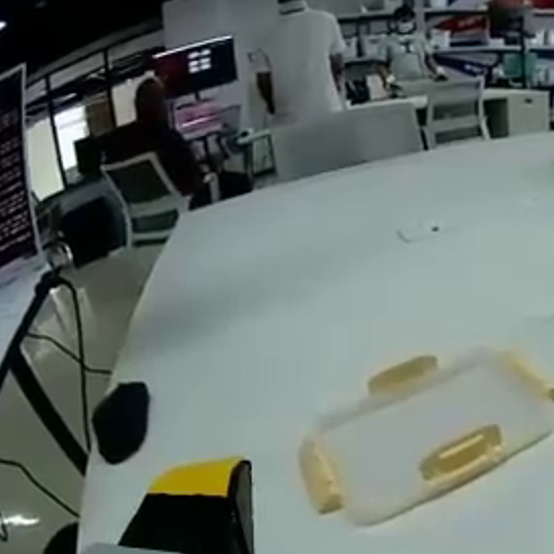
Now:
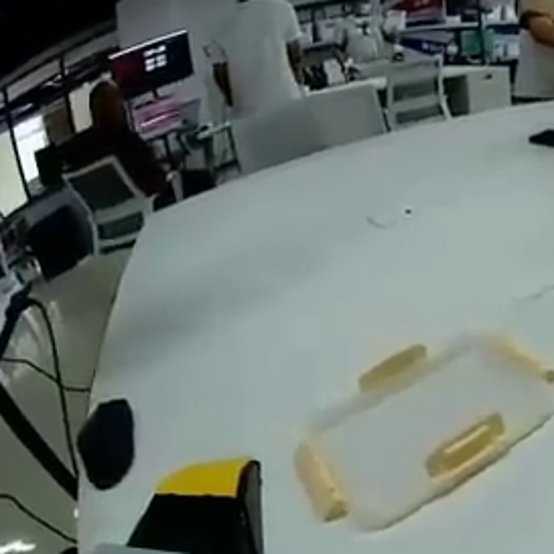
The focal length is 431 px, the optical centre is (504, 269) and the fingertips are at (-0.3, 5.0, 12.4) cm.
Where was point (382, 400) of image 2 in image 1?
[389, 405]
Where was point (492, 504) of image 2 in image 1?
[482, 511]
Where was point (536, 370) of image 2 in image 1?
[541, 388]
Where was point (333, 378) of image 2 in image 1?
[343, 381]
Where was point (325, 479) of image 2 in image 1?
[326, 474]
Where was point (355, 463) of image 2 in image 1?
[356, 462]
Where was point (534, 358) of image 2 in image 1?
[540, 376]
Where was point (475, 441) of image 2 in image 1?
[470, 449]
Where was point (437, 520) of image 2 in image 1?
[431, 521]
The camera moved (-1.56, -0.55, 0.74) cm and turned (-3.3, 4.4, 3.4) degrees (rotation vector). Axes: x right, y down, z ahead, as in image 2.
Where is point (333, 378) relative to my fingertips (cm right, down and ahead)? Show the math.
Match in image 1: (343, 381)
Lens distortion: too large to triangulate
Depth ≈ 33.9 cm
Right of the camera ≈ -14.6 cm
Down from the camera ≈ 9.3 cm
Offset = (right, down, depth) − fingertips = (-14.6, 9.3, 33.9) − (-0.3, 5.0, 12.4) = (-14.3, 4.3, 21.5) cm
Between the fingers? no
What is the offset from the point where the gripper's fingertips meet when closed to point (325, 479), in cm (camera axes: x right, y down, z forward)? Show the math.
Match in image 1: (326, 474)
Lens distortion: too large to triangulate
Depth ≈ 24.4 cm
Right of the camera ≈ -11.9 cm
Down from the camera ≈ 14.0 cm
Offset = (right, down, depth) − fingertips = (-11.9, 14.0, 24.4) − (-0.3, 5.0, 12.4) = (-11.6, 9.0, 12.0) cm
Between the fingers? no
